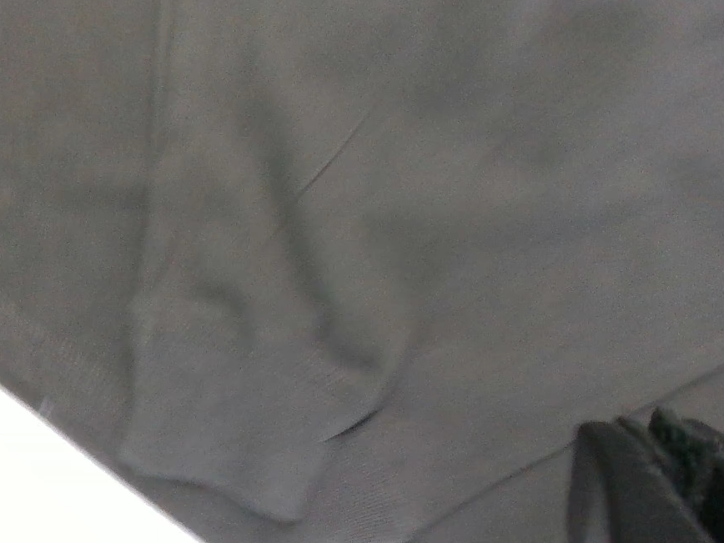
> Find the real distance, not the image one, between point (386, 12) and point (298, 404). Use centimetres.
I get 16.7 centimeters.
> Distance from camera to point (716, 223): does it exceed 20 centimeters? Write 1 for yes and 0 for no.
1
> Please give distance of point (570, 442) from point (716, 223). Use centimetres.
Just about 10.8 centimeters.
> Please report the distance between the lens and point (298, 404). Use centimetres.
31.6 centimeters from the camera.
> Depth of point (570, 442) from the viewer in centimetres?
31.6 centimeters or so.
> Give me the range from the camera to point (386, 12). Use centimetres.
31.3 centimeters, roughly.
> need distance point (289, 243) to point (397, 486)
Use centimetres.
The distance is about 11.3 centimeters.
